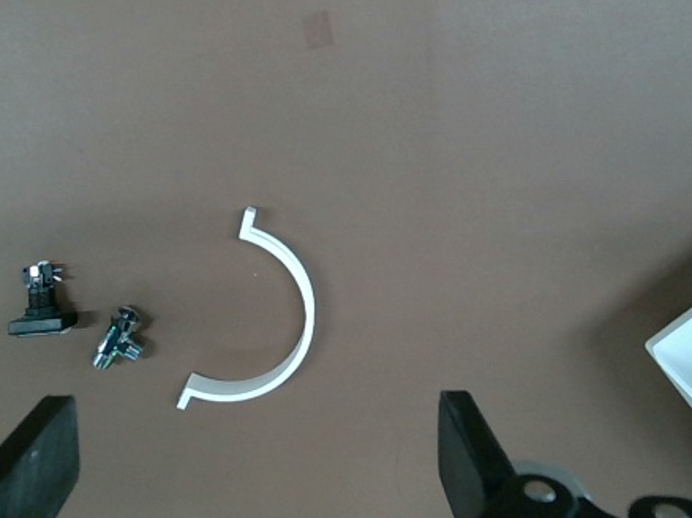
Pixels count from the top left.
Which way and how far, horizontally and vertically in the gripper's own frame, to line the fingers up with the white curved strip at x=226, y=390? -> 5.8 cm to the left; 17.0 cm down.
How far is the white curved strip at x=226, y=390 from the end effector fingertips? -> About 42.5 cm.
